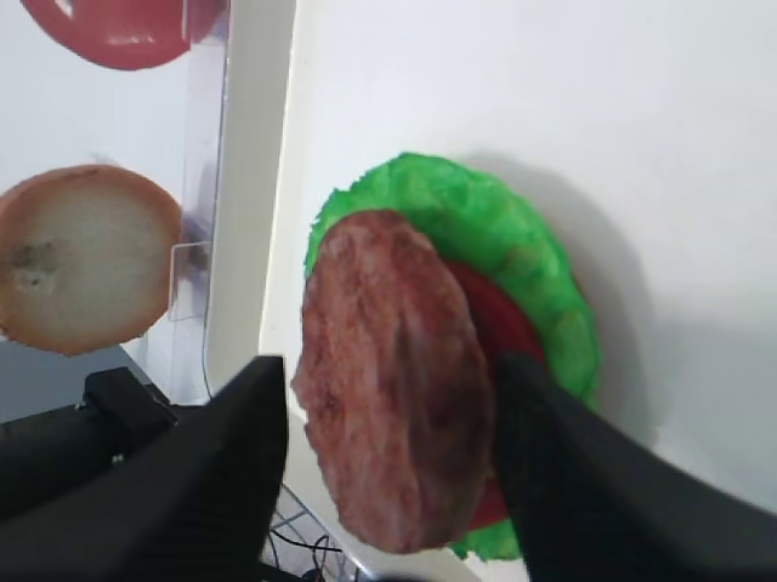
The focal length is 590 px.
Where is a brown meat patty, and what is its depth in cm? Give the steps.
Location: (392, 387)
Opposite edges: (343, 220), (440, 545)
Apparent span = √((440 − 343)² + (545 − 220)²) = 339 px
Real span ≈ 7.7 cm
Depth = focal length × real span / apparent span = 590 × 7.7 / 339 = 13.4 cm
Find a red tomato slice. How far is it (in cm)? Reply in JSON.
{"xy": [503, 326], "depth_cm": 15.2}
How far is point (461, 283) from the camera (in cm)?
15.8
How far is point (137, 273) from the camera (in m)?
0.305
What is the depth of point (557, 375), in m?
0.149
